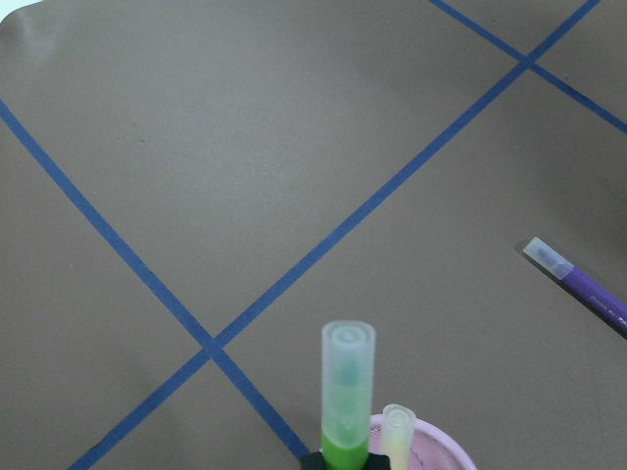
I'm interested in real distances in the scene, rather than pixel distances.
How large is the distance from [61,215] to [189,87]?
164 mm

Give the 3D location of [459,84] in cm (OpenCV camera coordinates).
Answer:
(13.9, -14.5, 43.2)

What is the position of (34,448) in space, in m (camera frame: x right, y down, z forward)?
(-0.191, 0.146, 0.310)

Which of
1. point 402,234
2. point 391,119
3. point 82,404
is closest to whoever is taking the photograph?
point 82,404

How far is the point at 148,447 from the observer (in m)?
0.310

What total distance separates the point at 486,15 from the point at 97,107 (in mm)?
396

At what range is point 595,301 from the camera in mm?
340

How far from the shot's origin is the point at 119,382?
32.7 centimetres

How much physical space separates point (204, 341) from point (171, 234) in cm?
9.3

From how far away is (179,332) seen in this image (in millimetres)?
341

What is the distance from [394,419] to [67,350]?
249 millimetres

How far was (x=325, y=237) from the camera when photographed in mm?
371

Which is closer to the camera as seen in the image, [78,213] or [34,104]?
[78,213]

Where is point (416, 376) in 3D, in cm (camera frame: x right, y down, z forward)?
(7.5, 10.1, 32.9)

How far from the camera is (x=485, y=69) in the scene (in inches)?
17.31

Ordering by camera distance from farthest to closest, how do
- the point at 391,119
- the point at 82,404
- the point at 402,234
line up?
the point at 391,119 → the point at 402,234 → the point at 82,404

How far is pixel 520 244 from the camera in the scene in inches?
14.54

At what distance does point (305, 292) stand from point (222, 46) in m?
0.265

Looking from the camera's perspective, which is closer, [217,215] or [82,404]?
[82,404]

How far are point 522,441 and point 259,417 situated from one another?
0.183 m

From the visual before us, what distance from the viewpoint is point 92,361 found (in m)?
0.333

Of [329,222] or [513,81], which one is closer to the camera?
[329,222]

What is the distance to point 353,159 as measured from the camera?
0.400 meters
